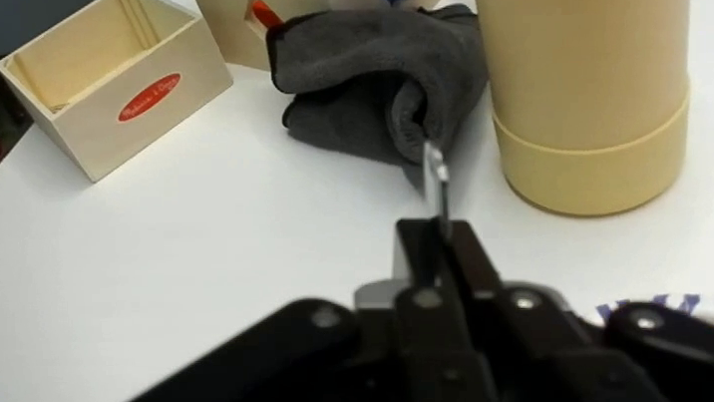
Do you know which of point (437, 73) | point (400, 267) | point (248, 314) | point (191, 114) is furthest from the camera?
point (191, 114)

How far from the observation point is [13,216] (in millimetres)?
520

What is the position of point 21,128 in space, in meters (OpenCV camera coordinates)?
(-0.363, -0.079, 0.764)

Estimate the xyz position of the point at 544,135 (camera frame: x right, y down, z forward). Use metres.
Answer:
(0.088, -0.031, 0.355)

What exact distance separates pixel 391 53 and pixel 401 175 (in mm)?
84

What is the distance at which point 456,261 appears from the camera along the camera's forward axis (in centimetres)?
14.7

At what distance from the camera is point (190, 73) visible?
535mm

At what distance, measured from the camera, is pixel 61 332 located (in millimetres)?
427

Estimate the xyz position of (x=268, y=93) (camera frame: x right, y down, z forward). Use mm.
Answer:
(-66, -81, 542)

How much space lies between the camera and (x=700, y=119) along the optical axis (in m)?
0.417

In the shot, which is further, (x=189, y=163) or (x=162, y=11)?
(x=162, y=11)

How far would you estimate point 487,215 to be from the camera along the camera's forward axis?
405 millimetres

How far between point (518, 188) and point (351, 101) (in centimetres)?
11.2

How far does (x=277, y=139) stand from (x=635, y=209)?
0.233m

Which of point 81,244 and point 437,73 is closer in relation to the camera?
point 437,73

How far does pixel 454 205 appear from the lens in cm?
41.8

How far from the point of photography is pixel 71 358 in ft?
1.349

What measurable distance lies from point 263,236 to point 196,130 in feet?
0.444

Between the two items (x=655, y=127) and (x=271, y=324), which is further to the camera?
(x=655, y=127)

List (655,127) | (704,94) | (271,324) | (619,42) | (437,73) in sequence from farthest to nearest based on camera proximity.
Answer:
1. (704,94)
2. (437,73)
3. (655,127)
4. (619,42)
5. (271,324)

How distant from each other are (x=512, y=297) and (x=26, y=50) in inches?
21.65

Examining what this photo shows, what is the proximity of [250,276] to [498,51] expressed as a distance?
0.611 ft

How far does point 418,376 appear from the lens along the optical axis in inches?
3.91
